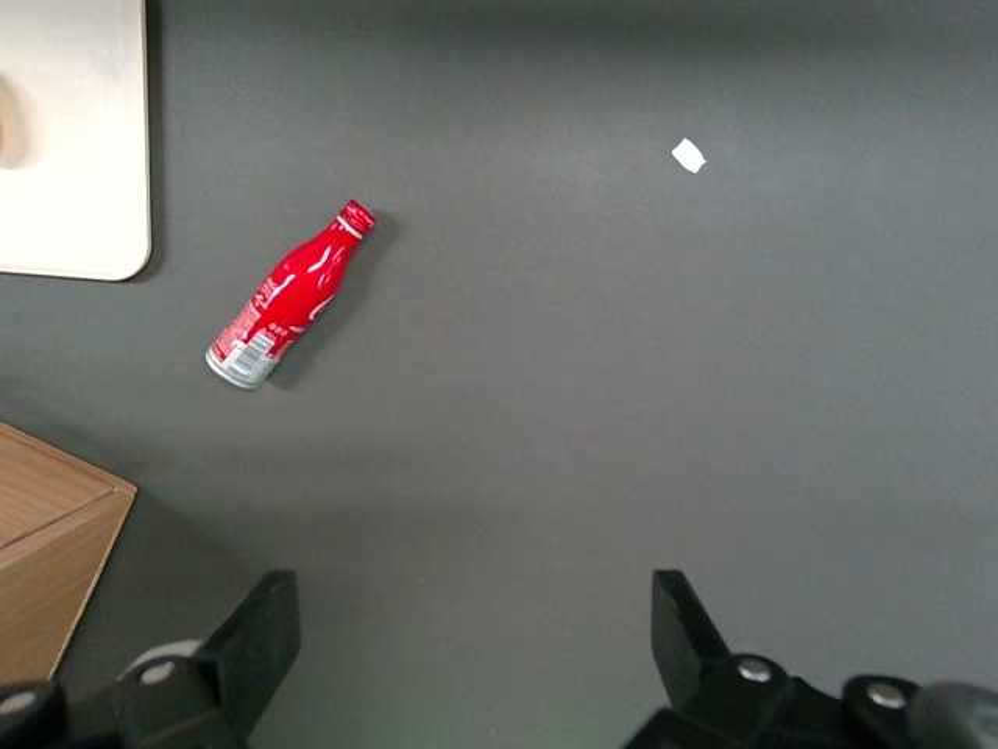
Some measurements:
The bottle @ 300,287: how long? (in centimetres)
roughly 18.9cm
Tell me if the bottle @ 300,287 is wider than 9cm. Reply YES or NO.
NO
